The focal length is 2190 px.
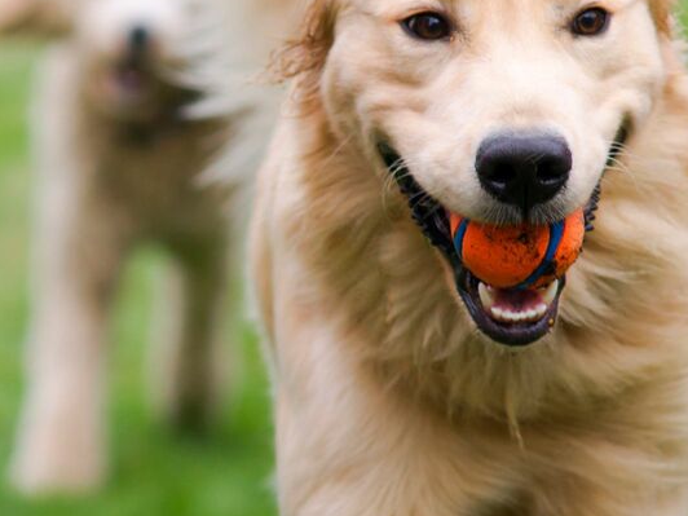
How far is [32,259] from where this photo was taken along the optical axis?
852cm

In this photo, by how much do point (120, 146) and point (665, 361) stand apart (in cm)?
375

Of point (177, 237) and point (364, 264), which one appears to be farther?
point (177, 237)

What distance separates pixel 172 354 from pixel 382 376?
3.95 metres

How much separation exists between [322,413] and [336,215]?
339 millimetres

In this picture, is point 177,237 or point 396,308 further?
point 177,237

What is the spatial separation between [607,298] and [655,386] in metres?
0.20

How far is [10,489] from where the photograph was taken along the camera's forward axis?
717 centimetres

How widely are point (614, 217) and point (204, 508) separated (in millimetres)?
3348

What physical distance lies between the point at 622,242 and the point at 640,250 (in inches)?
1.6

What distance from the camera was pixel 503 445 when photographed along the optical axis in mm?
3703

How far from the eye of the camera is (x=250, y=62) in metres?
4.92

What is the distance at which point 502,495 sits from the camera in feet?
12.2

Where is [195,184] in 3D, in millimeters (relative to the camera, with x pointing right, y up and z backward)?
(-445, 222, -6579)

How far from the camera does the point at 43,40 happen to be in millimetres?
7454

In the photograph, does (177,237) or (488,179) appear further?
(177,237)

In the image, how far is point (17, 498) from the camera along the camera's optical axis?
7.04 metres

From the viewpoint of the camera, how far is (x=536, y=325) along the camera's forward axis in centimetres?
330

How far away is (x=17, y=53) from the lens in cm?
1151

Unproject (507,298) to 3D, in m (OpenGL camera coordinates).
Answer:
(0.25, -0.06, -3.32)

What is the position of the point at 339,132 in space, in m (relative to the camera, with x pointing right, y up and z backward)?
(-0.01, 0.21, -3.66)
